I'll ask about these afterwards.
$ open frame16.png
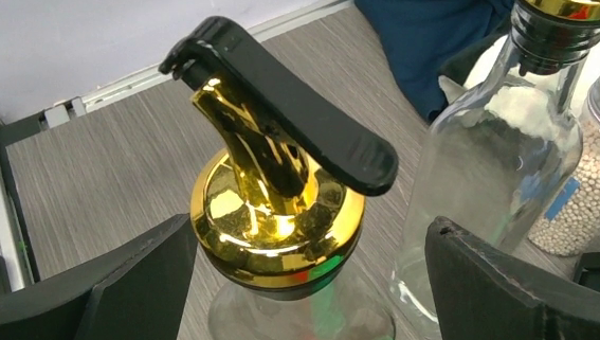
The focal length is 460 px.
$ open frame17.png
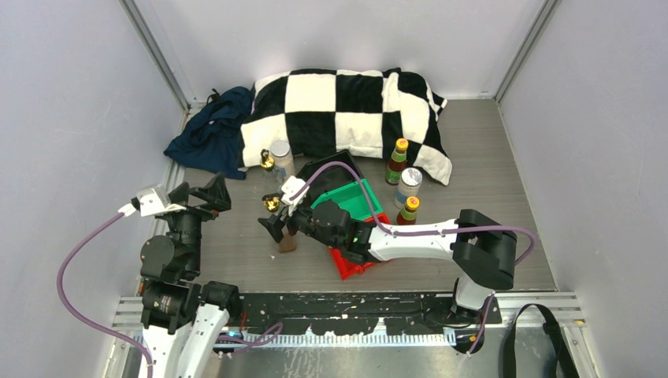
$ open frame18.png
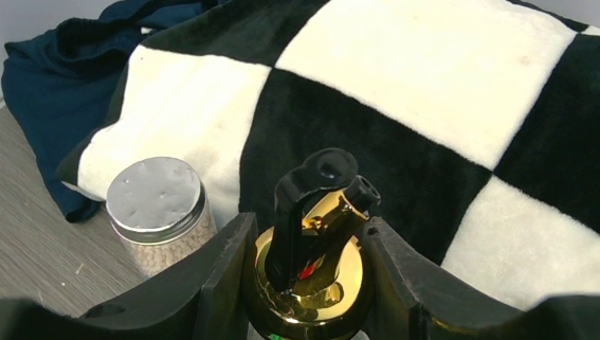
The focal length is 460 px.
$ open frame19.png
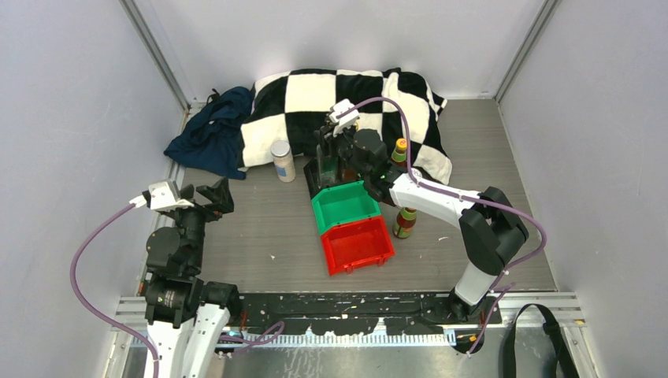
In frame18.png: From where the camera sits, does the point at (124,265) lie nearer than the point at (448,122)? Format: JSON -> {"value": false}
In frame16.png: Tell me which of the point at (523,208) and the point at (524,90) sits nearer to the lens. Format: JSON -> {"value": "point at (524,90)"}
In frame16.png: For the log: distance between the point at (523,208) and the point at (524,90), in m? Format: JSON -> {"value_m": 0.052}
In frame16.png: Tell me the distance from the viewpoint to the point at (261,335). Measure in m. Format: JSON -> {"value_m": 0.129}
